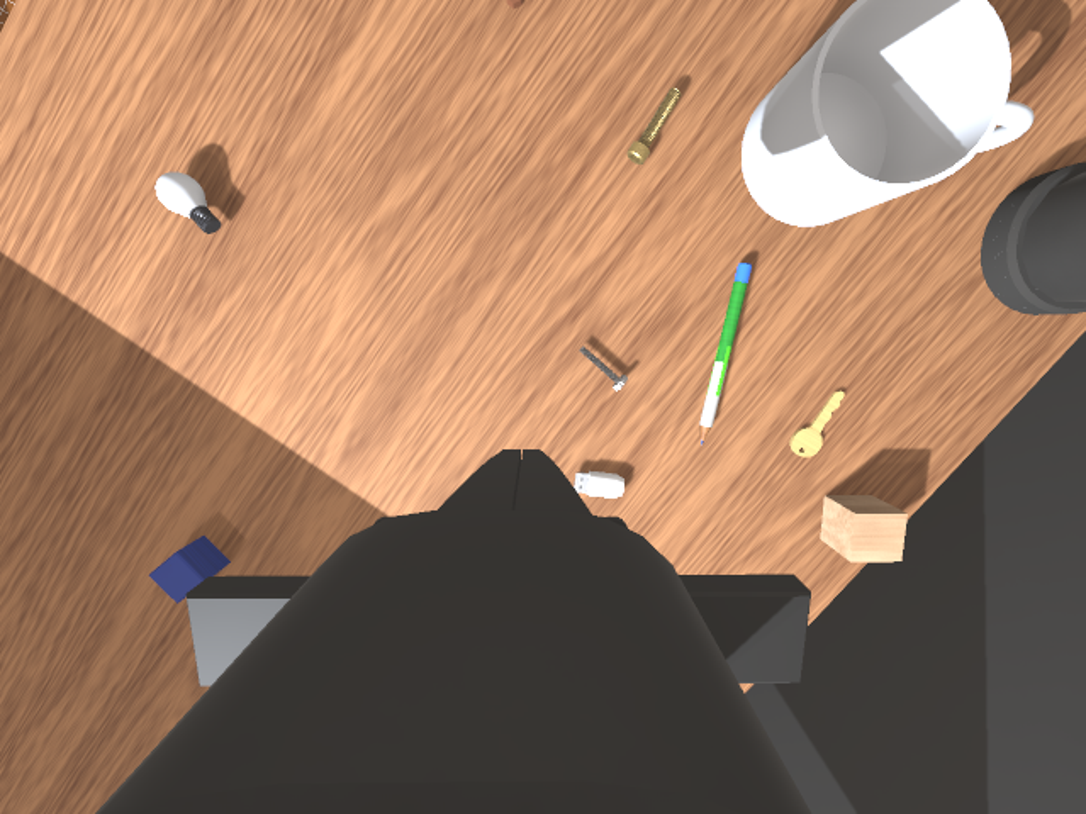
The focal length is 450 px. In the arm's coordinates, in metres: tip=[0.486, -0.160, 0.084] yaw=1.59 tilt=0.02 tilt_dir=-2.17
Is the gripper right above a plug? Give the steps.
Plug: at (599, 484)
Spot straight below the gripper: (533, 399)
Error right in the picture ≈ 0.046 m
Error up in the picture ≈ -0.058 m
Picture right, in the arm's axes = (cos(yaw), sin(yaw)) = (cos(1.59), sin(1.59)) = (-0.019, 1.000)
Picture up, in the arm's axes = (-sin(yaw), cos(yaw)) = (-1.000, -0.019)
Move = error right · picture right + error up · picture up = 0.046 · (-0.019, 1.000) + (-0.058) · (-1.000, -0.019) = (0.057, 0.047) m
Goal = tip + move = (0.486, -0.160) + (0.057, 0.047) = (0.543, -0.113) m
Distance to move = √(0.057² + 0.047²) = 0.074 m
Lined up (within 0.02 m)? 0.074 ≥ 0.02, so no
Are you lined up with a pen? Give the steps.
Pen: at (725, 348)
Spot straight below the gripper: (533, 399)
Error right in the picture ≈ 0.127 m
Error up in the picture ≈ 0.036 m
Picture right, in the arm's axes = (cos(yaw), sin(yaw)) = (cos(1.59), sin(1.59)) = (-0.019, 1.000)
Picture up, in the arm's axes = (-sin(yaw), cos(yaw)) = (-1.000, -0.019)
Move = error right · picture right + error up · picture up = 0.127 · (-0.019, 1.000) + 0.036 · (-1.000, -0.019) = (-0.038, 0.126) m
Goal = tip + move = (0.486, -0.160) + (-0.038, 0.126) = (0.448, -0.034) m
Distance to move = √((-0.038)² + 0.126²) = 0.132 m
Lined up (within 0.02 m)? 0.132 ≥ 0.02, so no
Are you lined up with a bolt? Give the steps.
Bolt: at (604, 368)
Spot straight below the gripper: (533, 399)
Error right in the picture ≈ 0.048 m
Error up in the picture ≈ 0.022 m
Picture right, in the arm's axes = (cos(yaw), sin(yaw)) = (cos(1.59), sin(1.59)) = (-0.019, 1.000)
Picture up, in the arm's axes = (-sin(yaw), cos(yaw)) = (-1.000, -0.019)
Move = error right · picture right + error up · picture up = 0.048 · (-0.019, 1.000) + 0.022 · (-1.000, -0.019) = (-0.023, 0.048) m
Goal = tip + move = (0.486, -0.160) + (-0.023, 0.048) = (0.463, -0.112) m
Distance to move = √((-0.023)² + 0.048²) = 0.053 m
Lined up (within 0.02 m)? 0.053 ≥ 0.02, so no
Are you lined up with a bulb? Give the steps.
Bulb: at (187, 199)
Spot straight below the gripper: (533, 399)
Error right in the picture ≈ -0.209 m
Error up in the picture ≈ 0.124 m
Picture right, in the arm's axes = (cos(yaw), sin(yaw)) = (cos(1.59), sin(1.59)) = (-0.019, 1.000)
Picture up, in the arm's axes = (-sin(yaw), cos(yaw)) = (-1.000, -0.019)
Move = error right · picture right + error up · picture up = -0.209 · (-0.019, 1.000) + 0.124 · (-1.000, -0.019) = (-0.120, -0.211) m
Goal = tip + move = (0.486, -0.160) + (-0.120, -0.211) = (0.366, -0.371) m
Distance to move = √((-0.120)² + (-0.211)²) = 0.243 m
Lined up (within 0.02 m)? 0.243 ≥ 0.02, so no
